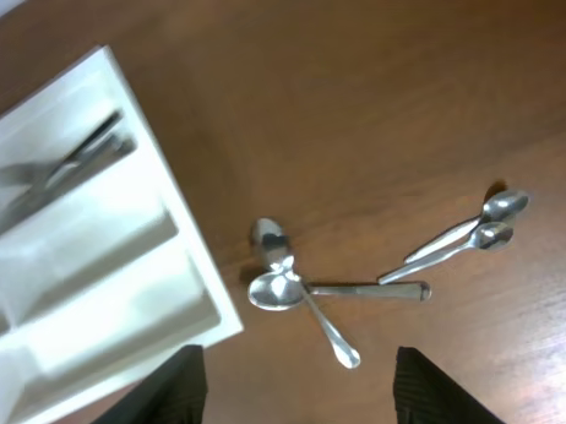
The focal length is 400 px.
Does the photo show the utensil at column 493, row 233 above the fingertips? yes
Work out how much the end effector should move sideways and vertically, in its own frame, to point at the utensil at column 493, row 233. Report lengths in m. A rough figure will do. right: 0.20 metres / down: 0.11 metres
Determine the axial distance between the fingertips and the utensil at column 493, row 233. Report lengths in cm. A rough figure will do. 29 centimetres
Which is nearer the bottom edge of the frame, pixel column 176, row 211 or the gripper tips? the gripper tips
